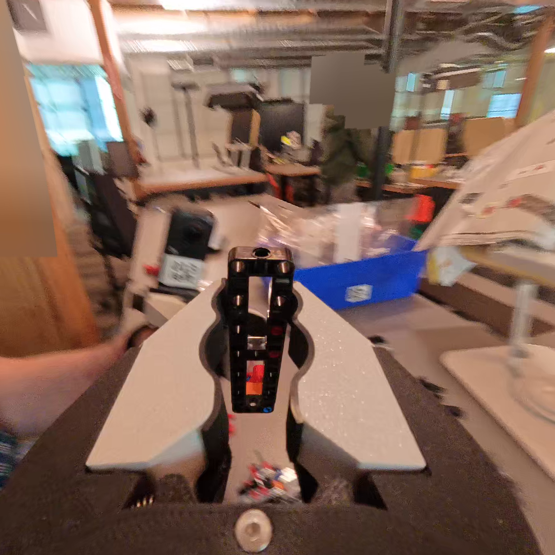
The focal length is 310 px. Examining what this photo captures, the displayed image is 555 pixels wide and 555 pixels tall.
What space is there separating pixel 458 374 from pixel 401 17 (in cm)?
107.8

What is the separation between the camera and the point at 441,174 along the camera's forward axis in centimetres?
240.1

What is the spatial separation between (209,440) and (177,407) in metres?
0.011

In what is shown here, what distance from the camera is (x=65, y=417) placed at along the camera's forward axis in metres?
0.065

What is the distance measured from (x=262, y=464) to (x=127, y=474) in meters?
0.297

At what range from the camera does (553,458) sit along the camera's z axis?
311 mm

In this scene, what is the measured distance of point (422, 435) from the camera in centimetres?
6.7

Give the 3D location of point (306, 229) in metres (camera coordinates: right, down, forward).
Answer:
(0.043, -0.072, 0.538)

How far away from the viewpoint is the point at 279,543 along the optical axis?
4.3 cm

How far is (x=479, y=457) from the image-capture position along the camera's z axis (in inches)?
2.50

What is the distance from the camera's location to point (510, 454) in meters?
0.319

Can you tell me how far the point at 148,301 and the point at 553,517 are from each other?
1.244ft

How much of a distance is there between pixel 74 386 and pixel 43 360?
7.1cm

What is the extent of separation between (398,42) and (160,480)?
4.287 ft

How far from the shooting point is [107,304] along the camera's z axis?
7.803 ft

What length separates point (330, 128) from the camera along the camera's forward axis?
2.783 metres

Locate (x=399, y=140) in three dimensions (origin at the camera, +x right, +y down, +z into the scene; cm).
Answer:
(85.8, -95.5, 250.2)

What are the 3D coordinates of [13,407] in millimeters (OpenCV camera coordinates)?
(-288, 143, 304)
